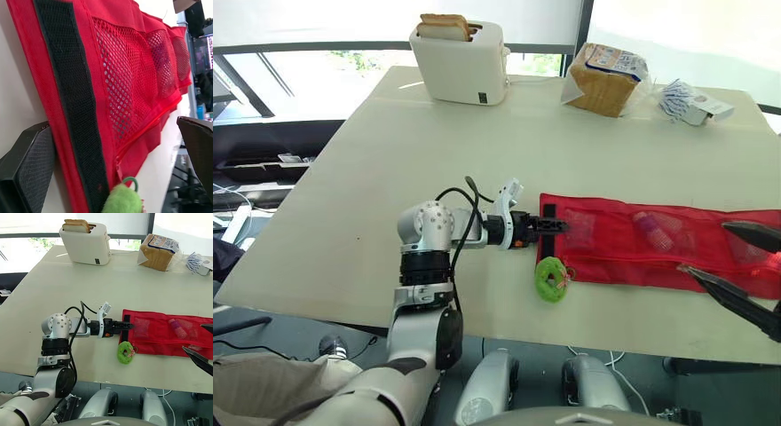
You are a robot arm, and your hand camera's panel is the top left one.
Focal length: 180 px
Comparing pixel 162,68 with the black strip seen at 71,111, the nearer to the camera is the black strip seen at 71,111.
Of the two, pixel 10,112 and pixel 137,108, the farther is pixel 137,108.
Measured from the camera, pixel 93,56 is 0.105 metres away.
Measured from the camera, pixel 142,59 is 0.185 metres away.
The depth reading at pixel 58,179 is 0.094 metres.
